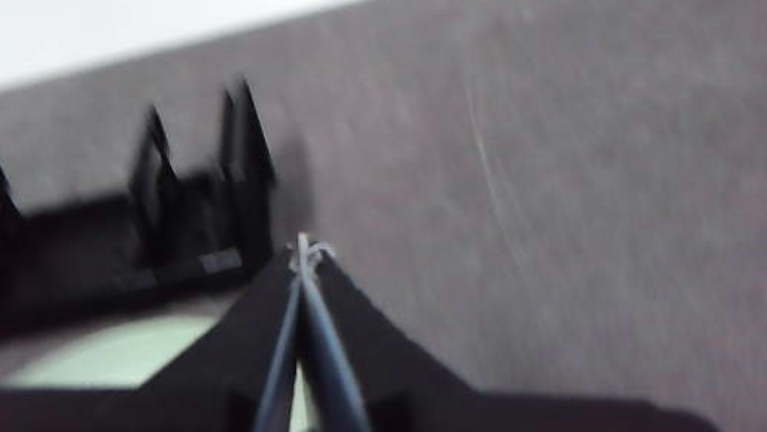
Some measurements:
**The green plate at (139,350) — how much sideways and how much up or down to line up (centimeters)? Tell me briefly.**
9.1 cm to the left and 17.1 cm down.

**How much further along its pointing direction must the tool tip go to reach the level of the green plate at (139,350) (centimeters)? Tell me briefly.**
About 18.2 cm.

